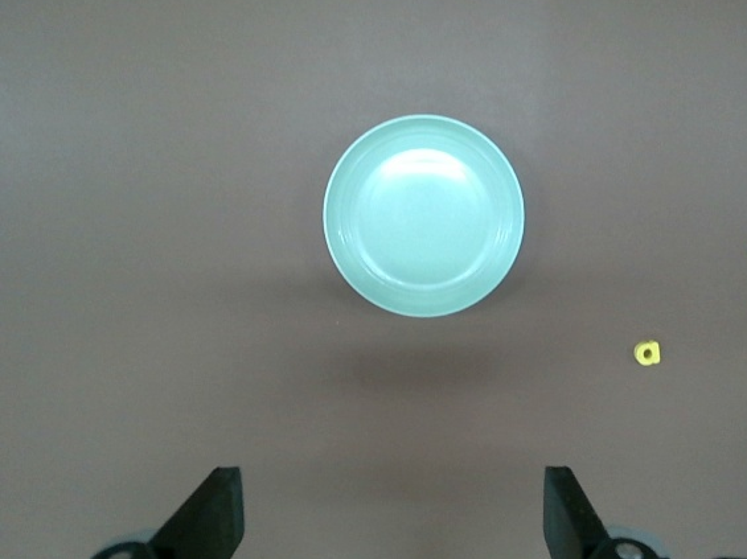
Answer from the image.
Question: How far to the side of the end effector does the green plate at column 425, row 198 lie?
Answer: Right 8 millimetres.

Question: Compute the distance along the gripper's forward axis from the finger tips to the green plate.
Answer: Around 363 millimetres.

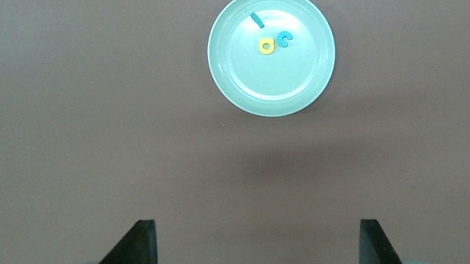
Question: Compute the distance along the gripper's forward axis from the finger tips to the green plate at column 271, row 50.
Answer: Around 392 millimetres.

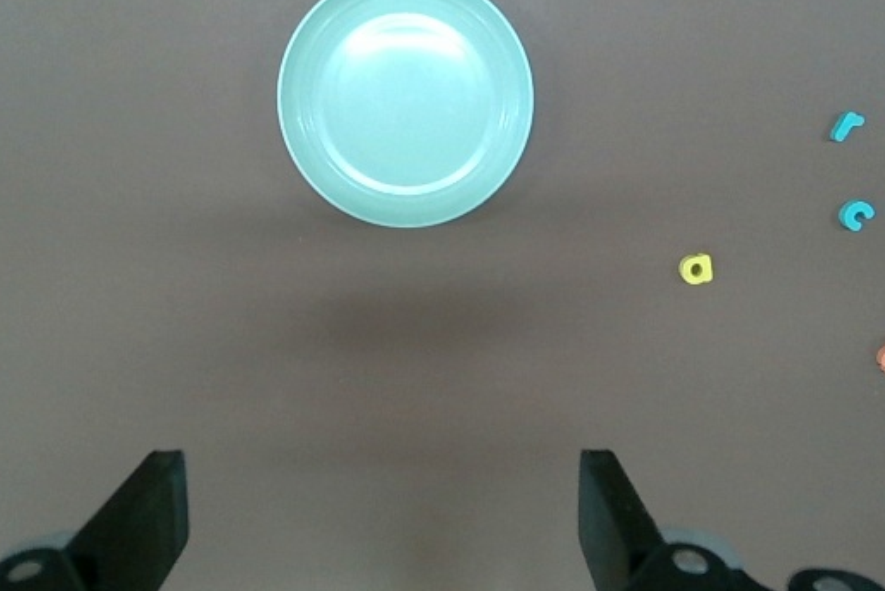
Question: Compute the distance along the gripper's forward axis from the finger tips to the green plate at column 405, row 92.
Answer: Around 377 millimetres.

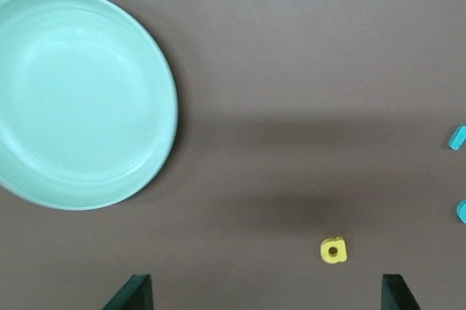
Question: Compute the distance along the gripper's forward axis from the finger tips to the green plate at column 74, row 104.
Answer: Around 199 millimetres.

